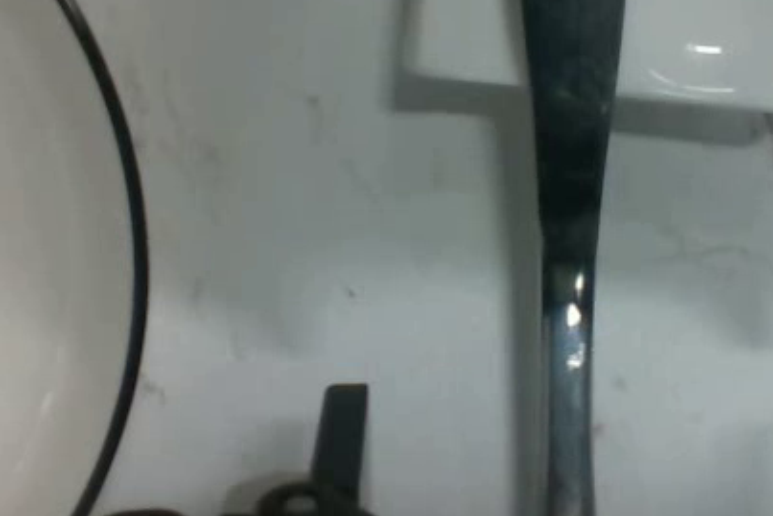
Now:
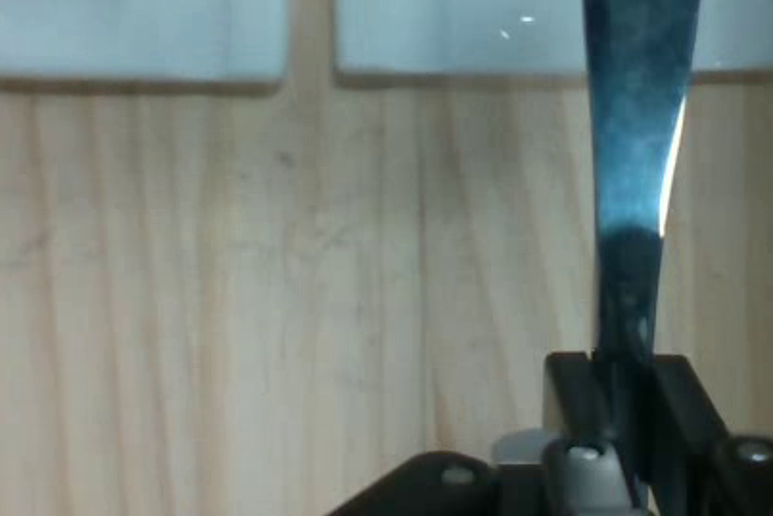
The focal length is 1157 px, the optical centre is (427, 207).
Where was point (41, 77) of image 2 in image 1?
out of view
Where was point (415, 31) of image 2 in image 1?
out of view
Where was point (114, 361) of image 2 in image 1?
out of view
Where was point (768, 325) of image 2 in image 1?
out of view
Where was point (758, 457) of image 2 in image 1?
on the gripper
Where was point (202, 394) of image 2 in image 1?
out of view
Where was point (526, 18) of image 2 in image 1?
out of view
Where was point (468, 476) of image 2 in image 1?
on the gripper
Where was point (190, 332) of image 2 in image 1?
out of view
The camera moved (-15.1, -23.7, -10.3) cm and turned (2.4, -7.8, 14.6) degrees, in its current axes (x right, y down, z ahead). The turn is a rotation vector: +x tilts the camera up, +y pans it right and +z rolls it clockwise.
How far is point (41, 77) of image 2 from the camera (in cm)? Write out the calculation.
Same point in image 1: out of view, so can't triangulate
Depth by eye ~ 29.6 cm
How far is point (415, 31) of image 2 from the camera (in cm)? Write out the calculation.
Same point in image 1: out of view, so can't triangulate
Depth by eye ~ 28.8 cm
